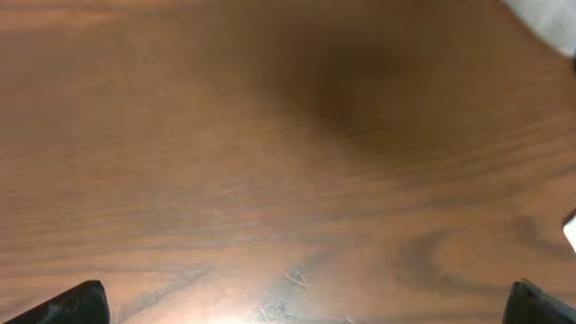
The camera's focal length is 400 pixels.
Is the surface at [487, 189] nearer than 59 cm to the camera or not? yes
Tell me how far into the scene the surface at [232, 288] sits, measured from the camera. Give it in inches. 10.2 in
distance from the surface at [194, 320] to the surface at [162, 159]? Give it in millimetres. 106 mm
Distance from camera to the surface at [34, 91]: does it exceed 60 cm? no
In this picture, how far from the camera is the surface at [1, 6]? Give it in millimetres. 283 mm
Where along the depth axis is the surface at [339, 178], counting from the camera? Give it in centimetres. 26.2 cm
